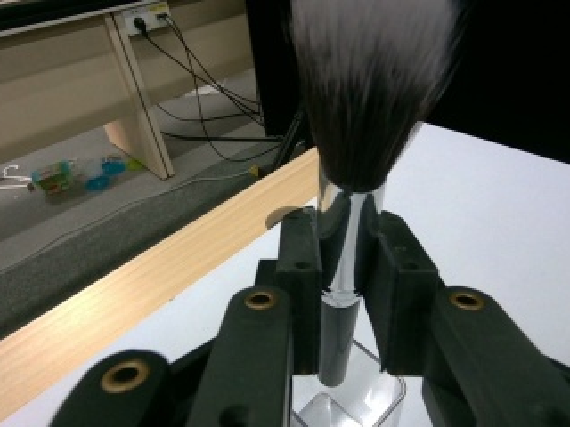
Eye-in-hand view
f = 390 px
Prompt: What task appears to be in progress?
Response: The gripper appears to be placing a brush into, or removing it from, a clear container.

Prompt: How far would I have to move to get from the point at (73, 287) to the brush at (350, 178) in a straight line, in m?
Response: 1.438

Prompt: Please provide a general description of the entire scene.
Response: A black gripper holds a makeup-style brush with its bristles pointing upward, above a clear container on a white surface with a light wooden edge. In the background, a grey floor holds loose black cables and several colourful items. A panel with a power outlet is visible at the upper left.

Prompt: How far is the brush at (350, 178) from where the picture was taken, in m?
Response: 0.078

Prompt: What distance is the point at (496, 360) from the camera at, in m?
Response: 0.054

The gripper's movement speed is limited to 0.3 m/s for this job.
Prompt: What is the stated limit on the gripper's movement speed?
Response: The gripper's movement speed is limited to 0.3 m/s.

